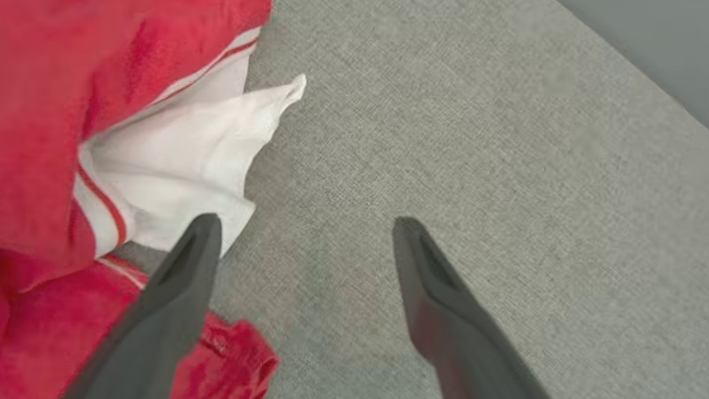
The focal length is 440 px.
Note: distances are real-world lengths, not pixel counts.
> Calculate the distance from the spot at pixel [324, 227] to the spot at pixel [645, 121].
19.1 centimeters
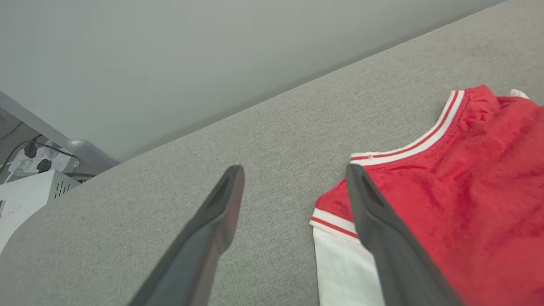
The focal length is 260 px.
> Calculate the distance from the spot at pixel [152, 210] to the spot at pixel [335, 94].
26.7 centimeters
